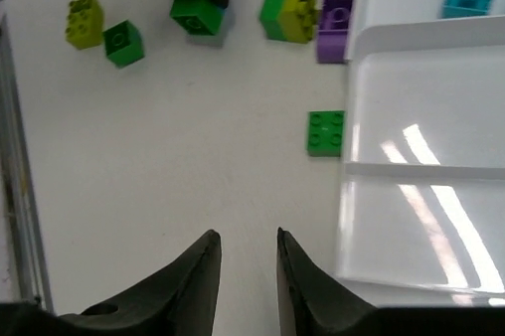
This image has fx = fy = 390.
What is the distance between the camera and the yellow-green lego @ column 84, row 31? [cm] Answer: 40.5 centimeters
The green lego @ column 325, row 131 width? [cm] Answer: 2.6 centimeters
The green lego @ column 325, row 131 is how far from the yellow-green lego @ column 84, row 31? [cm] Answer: 28.7 centimeters
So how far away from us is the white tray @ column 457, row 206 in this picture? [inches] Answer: 10.8 inches
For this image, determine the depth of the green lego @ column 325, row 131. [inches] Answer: 11.8 inches
